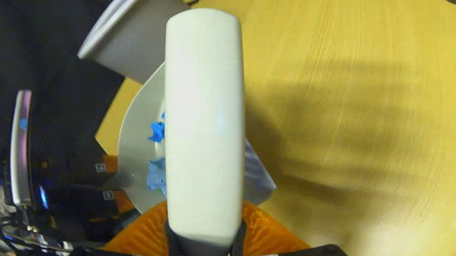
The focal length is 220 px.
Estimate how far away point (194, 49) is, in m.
0.090
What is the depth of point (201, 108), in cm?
8.9
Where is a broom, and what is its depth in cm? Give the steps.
Pixel: (203, 122)
Opposite edges: (166, 180), (243, 180)
Span in the image = 243 - 166 = 77 px
Physical span ≈ 3.4 cm
Distance = focal length * physical span / span in the image = 220 * 3.4 / 77 = 9.7 cm
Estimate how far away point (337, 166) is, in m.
0.219
